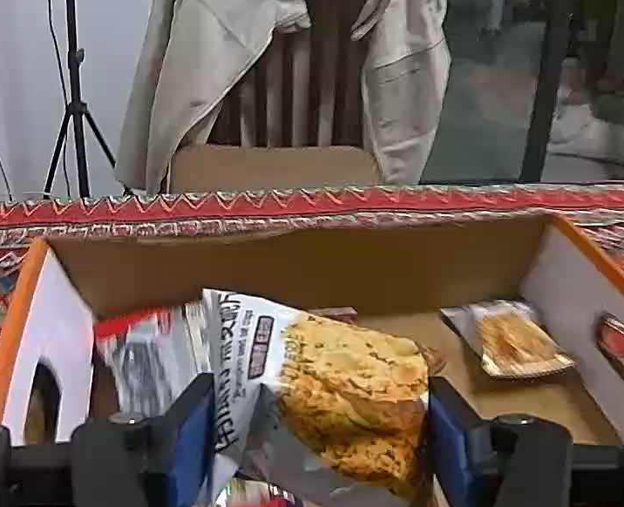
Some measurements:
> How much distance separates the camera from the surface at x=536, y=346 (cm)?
36.5
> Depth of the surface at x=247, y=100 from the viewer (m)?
1.162
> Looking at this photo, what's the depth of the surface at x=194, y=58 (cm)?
106.4
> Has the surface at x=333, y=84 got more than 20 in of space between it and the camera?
Yes
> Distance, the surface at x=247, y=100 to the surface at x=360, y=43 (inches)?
9.1
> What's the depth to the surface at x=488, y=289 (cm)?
41.6
